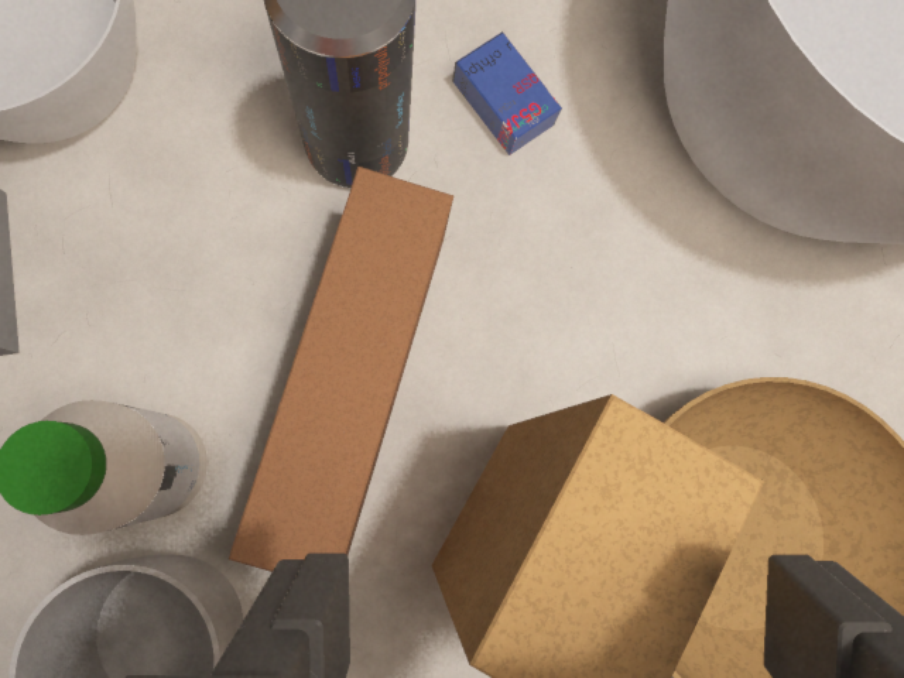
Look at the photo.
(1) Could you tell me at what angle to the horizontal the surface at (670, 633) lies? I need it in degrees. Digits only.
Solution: 0
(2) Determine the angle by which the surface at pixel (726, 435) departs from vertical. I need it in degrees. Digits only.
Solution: 44
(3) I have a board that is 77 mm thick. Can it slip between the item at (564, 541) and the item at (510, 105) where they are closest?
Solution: Yes
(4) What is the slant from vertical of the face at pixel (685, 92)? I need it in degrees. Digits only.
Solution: 14
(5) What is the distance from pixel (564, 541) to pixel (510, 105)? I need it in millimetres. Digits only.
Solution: 250
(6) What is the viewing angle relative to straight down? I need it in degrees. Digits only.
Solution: 10
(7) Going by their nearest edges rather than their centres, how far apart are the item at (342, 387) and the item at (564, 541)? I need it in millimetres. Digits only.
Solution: 39
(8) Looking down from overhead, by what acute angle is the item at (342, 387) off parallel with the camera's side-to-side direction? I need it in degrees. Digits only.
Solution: 74
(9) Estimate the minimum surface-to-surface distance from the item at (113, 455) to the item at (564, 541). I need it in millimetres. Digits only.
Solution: 114
